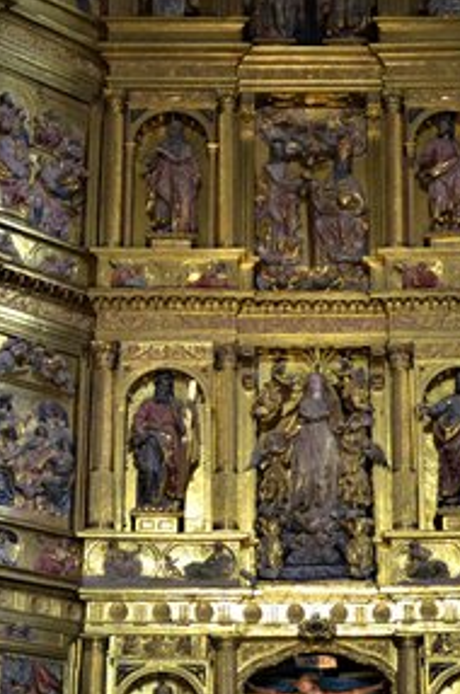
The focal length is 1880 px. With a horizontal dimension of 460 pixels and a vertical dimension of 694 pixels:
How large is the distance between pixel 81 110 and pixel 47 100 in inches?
20.7

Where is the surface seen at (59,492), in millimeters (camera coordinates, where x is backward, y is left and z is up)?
(-20430, 1841, -1568)

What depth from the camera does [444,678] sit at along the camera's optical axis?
19604mm

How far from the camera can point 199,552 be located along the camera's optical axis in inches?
798

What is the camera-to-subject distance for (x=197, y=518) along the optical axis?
67.3ft

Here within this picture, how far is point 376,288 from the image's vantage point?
21.2m

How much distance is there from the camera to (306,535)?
806 inches

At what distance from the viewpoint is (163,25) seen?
22.2 m

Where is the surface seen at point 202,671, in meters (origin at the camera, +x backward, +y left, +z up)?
(-19.79, 0.29, -3.40)

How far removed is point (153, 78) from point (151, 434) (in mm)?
4362

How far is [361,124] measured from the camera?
2233cm

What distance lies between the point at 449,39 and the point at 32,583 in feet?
26.4

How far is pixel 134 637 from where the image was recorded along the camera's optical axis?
19887mm

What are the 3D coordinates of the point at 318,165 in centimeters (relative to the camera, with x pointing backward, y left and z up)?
(-2216, -105, 215)

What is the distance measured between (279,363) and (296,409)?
603 millimetres

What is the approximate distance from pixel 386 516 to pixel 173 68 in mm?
5923

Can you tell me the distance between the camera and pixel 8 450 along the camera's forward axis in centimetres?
2002

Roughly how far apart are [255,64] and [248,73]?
0.49 feet
